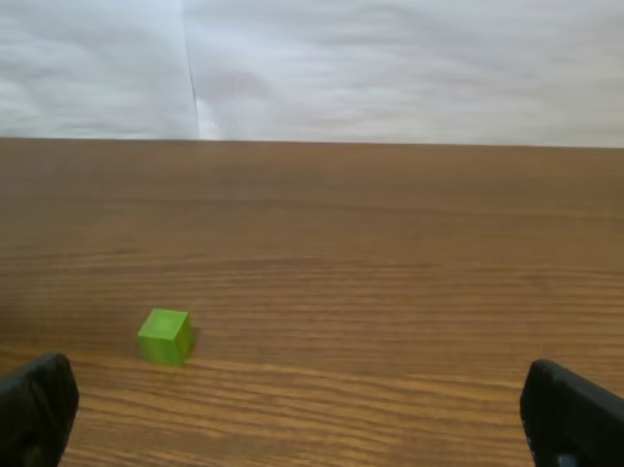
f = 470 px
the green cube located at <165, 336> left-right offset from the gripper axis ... Left 9.1 cm.
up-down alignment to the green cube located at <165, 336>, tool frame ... Down 13.2 cm.
